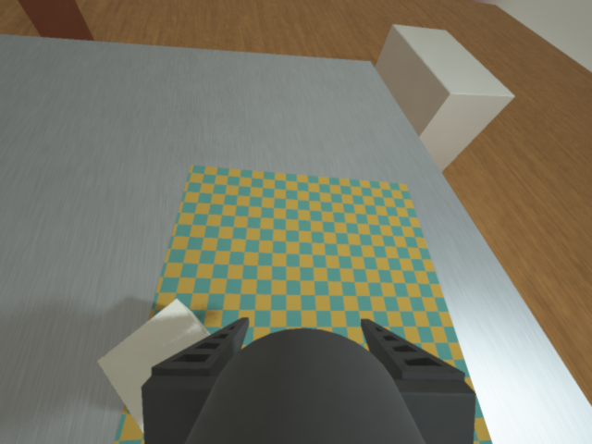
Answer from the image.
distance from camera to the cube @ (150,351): 14.6 centimeters
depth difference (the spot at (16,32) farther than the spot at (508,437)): 147.9 centimeters
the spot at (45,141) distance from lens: 27.6 centimeters
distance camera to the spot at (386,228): 28.6 centimeters
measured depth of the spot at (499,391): 21.3 centimeters
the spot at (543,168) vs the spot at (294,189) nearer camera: the spot at (294,189)
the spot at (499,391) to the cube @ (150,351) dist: 28.8 centimeters
